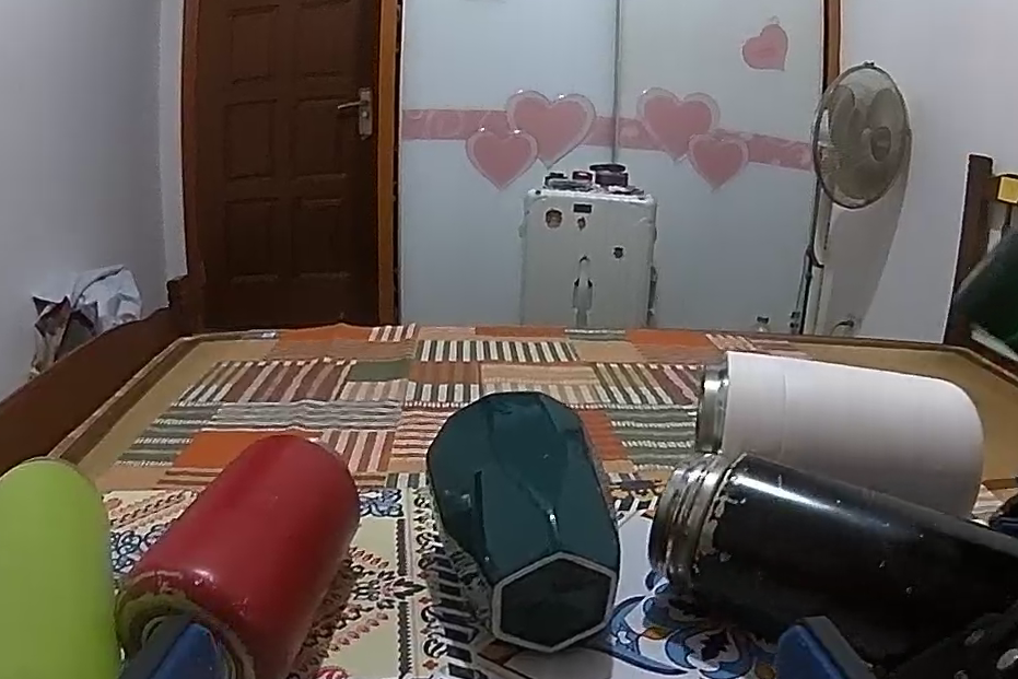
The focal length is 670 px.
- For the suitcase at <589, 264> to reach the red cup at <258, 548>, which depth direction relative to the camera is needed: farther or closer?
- Closer.
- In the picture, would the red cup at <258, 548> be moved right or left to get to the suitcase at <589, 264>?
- Right.
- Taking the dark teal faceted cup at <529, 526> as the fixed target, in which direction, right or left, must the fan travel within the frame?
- Left.
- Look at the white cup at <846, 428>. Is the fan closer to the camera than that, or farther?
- Farther.
